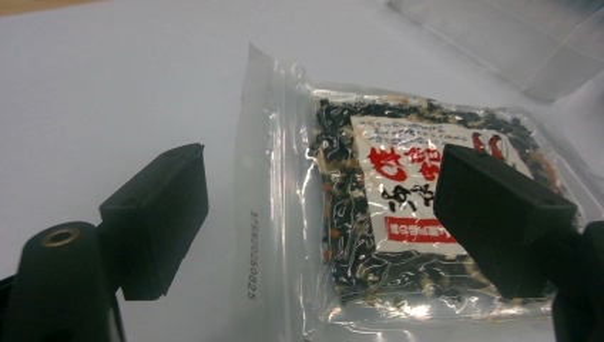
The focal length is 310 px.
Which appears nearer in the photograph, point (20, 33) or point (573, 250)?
point (573, 250)

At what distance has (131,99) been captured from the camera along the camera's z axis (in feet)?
0.690

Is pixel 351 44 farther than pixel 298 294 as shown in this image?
Yes

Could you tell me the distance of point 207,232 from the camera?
0.163 meters

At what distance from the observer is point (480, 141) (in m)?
0.218

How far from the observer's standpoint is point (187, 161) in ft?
0.292

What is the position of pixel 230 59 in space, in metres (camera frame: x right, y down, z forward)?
(-0.059, -0.092, 0.254)

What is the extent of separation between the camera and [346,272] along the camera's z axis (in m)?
0.151

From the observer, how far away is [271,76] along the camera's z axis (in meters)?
0.249

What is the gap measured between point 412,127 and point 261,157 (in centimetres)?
10.6

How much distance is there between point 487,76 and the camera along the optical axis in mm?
305

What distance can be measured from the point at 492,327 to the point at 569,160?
17.6 cm

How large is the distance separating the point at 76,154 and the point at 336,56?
0.216 m

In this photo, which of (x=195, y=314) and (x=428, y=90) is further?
(x=428, y=90)

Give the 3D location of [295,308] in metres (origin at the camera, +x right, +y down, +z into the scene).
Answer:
(-0.003, 0.066, 0.148)

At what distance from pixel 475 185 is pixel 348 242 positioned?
3.28 inches

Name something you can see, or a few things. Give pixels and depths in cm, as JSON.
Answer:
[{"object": "bag", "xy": [371, 235], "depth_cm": 16.0}]

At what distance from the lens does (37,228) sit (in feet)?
0.490
